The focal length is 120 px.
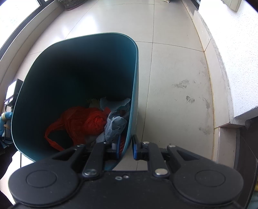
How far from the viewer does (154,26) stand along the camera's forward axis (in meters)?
0.574

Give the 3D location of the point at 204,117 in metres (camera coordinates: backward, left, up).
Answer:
(-0.380, -0.295, -0.036)

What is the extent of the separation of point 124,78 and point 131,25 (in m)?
0.556

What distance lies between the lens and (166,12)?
633 mm

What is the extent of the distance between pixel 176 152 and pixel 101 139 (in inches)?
9.62

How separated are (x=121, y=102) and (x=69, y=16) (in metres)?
1.094

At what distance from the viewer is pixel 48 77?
0.685ft

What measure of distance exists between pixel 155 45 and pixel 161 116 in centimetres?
35.3

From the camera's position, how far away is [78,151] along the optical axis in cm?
7.6

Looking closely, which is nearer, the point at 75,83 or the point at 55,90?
the point at 55,90

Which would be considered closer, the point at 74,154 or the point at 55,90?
the point at 74,154

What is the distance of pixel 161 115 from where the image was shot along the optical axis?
404 millimetres

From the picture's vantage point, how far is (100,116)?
290 mm

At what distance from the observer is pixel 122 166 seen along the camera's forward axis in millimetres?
362

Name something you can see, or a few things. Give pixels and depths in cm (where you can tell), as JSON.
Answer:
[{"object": "window ledge", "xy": [24, 32]}, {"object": "teal trash bin", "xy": [134, 90]}, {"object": "tiled skirting", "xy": [215, 67], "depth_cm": 38.2}, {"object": "orange plastic bag", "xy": [83, 124], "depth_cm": 28.6}]

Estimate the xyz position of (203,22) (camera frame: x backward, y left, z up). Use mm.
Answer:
(-433, -439, 488)

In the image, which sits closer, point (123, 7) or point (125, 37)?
point (125, 37)

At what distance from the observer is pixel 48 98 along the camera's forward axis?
8.89 inches
